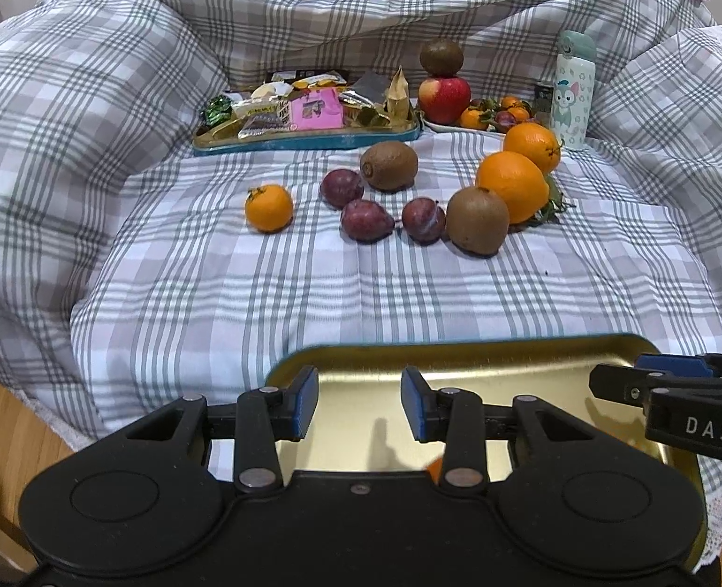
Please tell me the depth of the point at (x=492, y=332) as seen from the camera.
23.6 cm
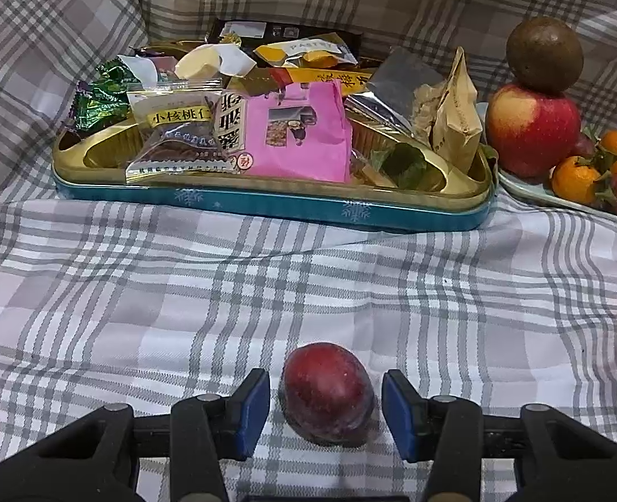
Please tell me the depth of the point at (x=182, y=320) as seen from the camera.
20.0 cm
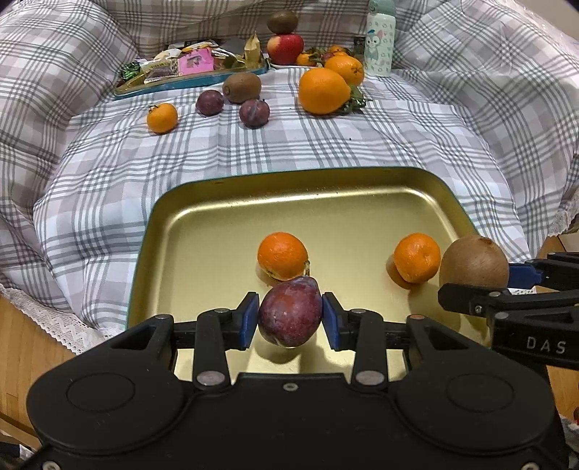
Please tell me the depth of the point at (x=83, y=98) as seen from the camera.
33.2 cm
